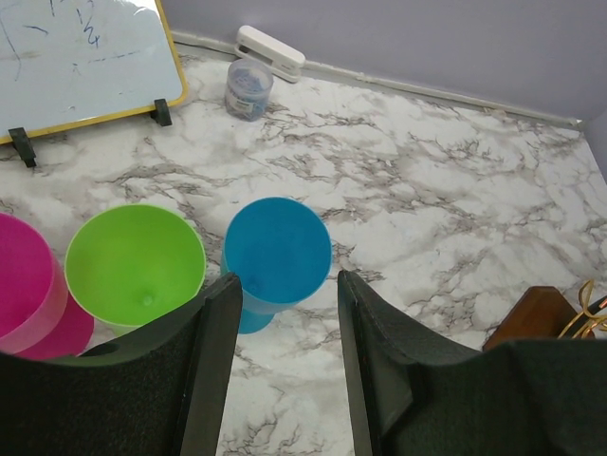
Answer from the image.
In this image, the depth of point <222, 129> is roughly 49.3 cm.
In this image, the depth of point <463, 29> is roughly 57.7 cm.
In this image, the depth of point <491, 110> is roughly 71.2 cm.
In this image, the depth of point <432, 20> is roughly 55.7 cm.
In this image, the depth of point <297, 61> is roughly 53.7 cm.
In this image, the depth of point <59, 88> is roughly 38.8 cm.
